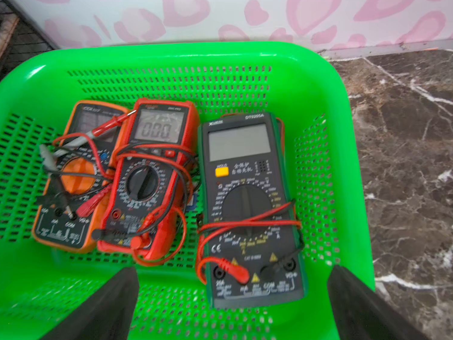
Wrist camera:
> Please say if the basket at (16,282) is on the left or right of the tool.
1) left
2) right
1
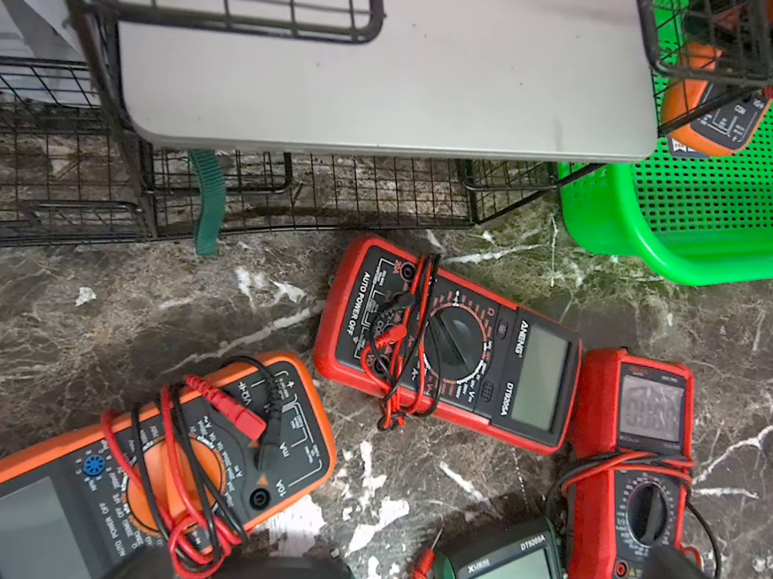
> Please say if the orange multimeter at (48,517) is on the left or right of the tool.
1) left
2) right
1
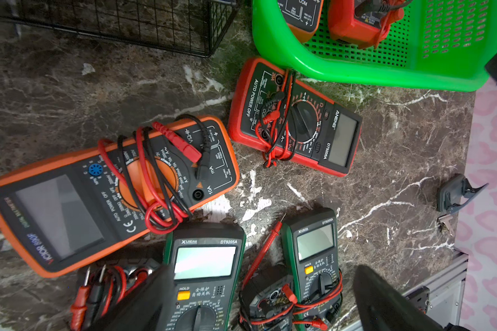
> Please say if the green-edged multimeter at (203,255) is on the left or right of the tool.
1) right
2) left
2
